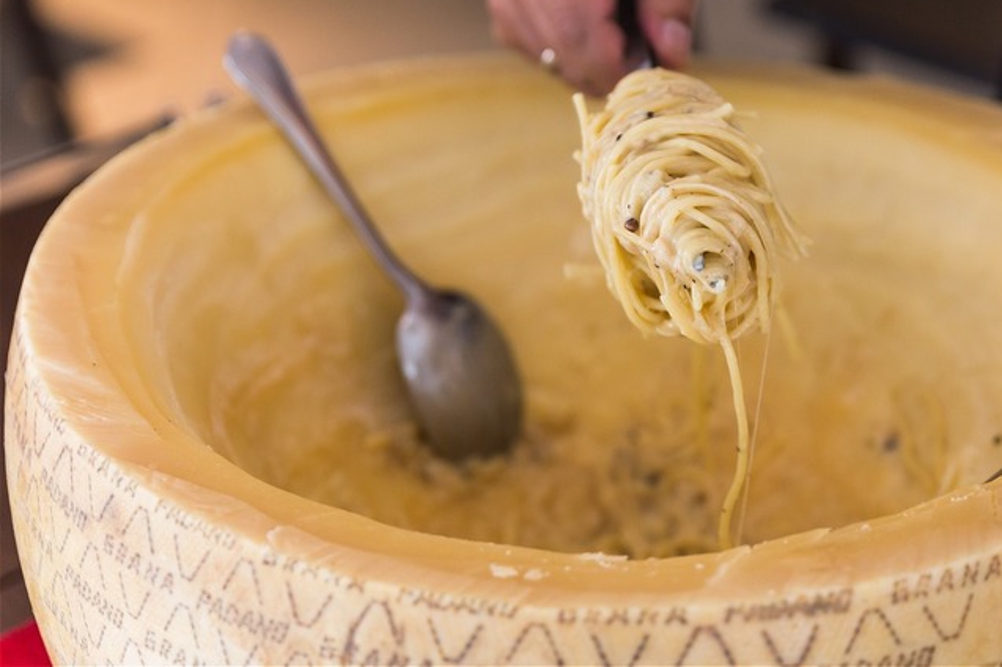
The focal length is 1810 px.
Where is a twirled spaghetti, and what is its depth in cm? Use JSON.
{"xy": [685, 221], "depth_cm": 57.3}
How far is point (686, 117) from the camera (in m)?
0.597
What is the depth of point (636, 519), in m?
0.696
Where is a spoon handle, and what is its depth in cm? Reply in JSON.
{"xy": [309, 142], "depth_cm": 66.5}
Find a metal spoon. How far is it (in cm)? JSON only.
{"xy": [431, 315], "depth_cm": 68.1}
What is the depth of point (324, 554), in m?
0.484
